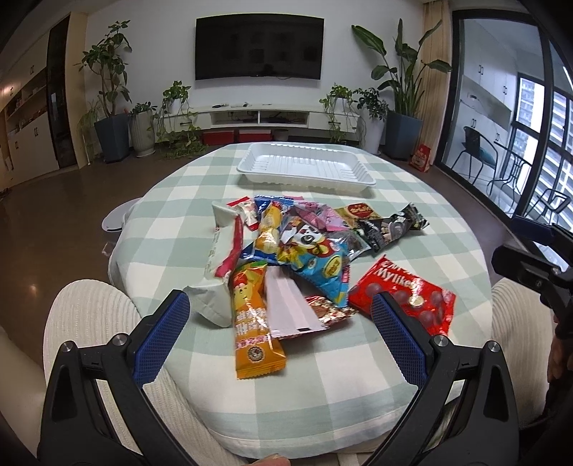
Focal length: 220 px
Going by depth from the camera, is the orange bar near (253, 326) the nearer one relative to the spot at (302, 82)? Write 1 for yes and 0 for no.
1
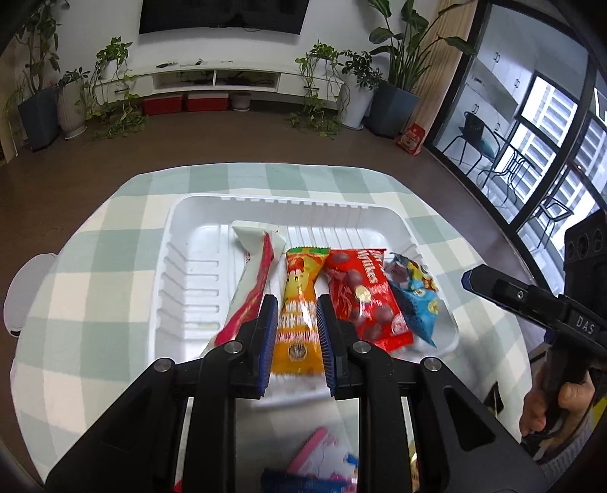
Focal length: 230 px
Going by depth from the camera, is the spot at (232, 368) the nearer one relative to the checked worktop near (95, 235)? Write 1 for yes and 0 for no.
1
